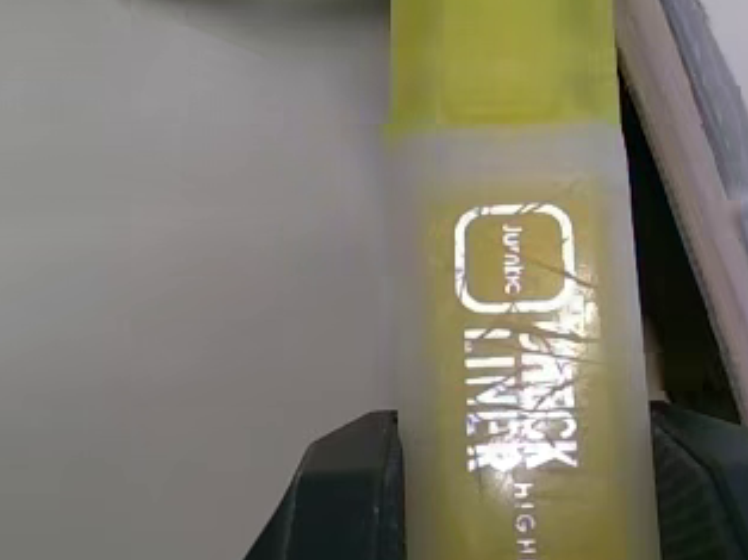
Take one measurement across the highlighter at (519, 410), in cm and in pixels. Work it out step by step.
Real span: about 2.3 cm
Edge pixels: (398, 414), (645, 406)
Span in the image = sqrt((645 - 398)^2 + (414 - 406)^2) = 247 px
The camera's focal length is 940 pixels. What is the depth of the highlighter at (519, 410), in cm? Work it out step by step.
Depth = focal length * real span / span in the image = 940 * 2.3 / 247 = 8.8 cm
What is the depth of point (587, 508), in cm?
8.4
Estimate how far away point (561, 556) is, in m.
0.083
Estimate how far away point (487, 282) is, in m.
0.090
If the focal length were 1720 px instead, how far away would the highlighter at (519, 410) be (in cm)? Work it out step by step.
Depth = focal length * real span / span in the image = 1720 * 2.3 / 247 = 16.0 cm
